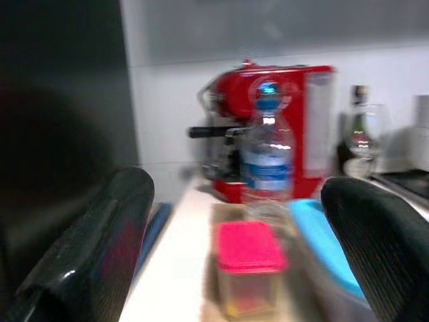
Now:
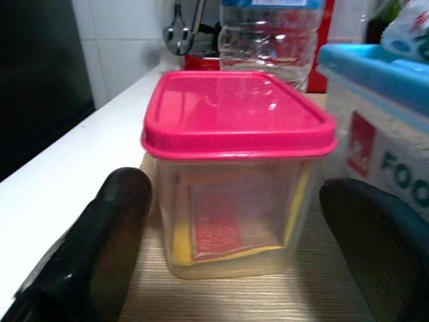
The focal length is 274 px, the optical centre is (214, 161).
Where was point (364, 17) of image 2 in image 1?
[324, 157]
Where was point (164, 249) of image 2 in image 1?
[232, 289]
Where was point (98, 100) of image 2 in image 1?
hidden
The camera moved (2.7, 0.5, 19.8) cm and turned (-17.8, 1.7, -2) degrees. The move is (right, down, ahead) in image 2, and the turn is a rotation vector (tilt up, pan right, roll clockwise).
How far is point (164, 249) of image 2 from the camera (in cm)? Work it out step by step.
Match in image 1: (232, 289)
Lens distortion: small
Without the rotation = (232, 289) rotated by (17.8, -1.7, 2) degrees = (220, 196)
Shift in x = 220 - 164 = 56 px
Pixels from centre = 220 - 214 = 6 px
Depth = (focal length × move right - pixels from centre × move ahead) / shift = (274 × 2.7 - 6 × 19.8) / 56 = (739.8 - 118.8) / 56 = 621 / 56 = 11.1 cm
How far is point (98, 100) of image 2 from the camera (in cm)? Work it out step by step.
Match in image 1: hidden, so can't triangulate
Depth ≈ 60.1 cm
